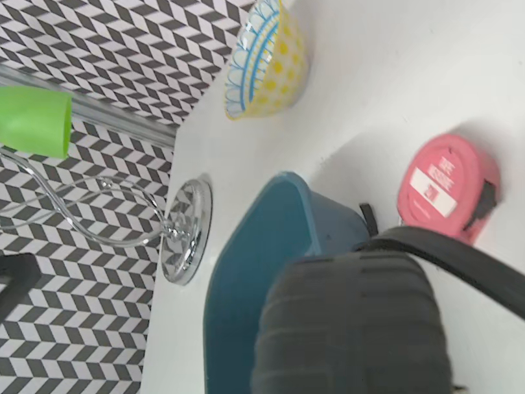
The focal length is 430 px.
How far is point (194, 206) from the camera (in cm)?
56.8
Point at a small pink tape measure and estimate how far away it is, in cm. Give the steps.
Pixel: (449, 189)
Edge pixels: (410, 167), (490, 213)
Size in pixels = √((490 - 410)² + (213 - 167)²) = 92 px
True size ≈ 5.1 cm
Depth = focal length · true size / size in pixels = 430 · 5.1 / 92 = 23.8 cm
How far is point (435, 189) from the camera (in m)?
0.235
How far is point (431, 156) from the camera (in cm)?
24.2
